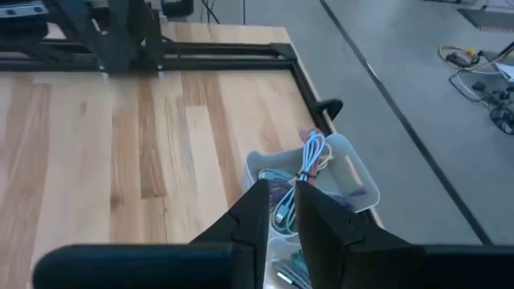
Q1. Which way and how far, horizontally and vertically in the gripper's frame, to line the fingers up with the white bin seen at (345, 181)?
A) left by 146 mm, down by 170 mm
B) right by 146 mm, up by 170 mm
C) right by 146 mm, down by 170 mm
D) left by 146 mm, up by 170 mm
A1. C) right by 146 mm, down by 170 mm

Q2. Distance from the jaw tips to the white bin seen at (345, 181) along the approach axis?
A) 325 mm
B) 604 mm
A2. A) 325 mm

